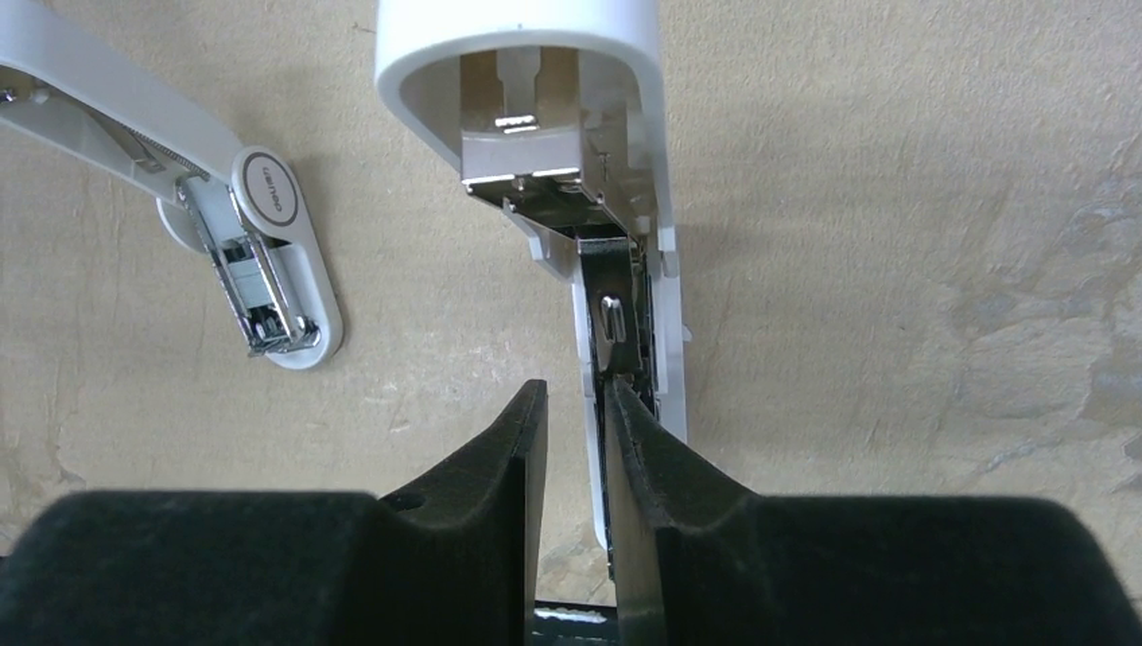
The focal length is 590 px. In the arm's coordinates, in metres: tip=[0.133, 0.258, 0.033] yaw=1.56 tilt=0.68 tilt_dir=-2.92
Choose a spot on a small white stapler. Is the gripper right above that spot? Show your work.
Small white stapler: at (85, 101)
Where the gripper would land: (593, 362)
Error right in the image ≈ -0.095 m
Error up in the image ≈ 0.068 m
Image right, in the arm's axes = (cos(yaw), sin(yaw)) = (cos(1.56), sin(1.56)) = (0.011, 1.000)
Image up, in the arm's axes = (-sin(yaw), cos(yaw)) = (-1.000, 0.011)
Move = error right * image right + error up * image up = -0.095 * (0.011, 1.000) + 0.068 * (-1.000, 0.011) = (-0.069, -0.094) m
Target = tip + move = (0.133, 0.258) + (-0.069, -0.094) = (0.064, 0.164) m
Distance to move = sqrt((-0.069)^2 + (-0.094)^2) = 0.117 m
Lined up (within 0.02 m)? 0.117 >= 0.02, so no
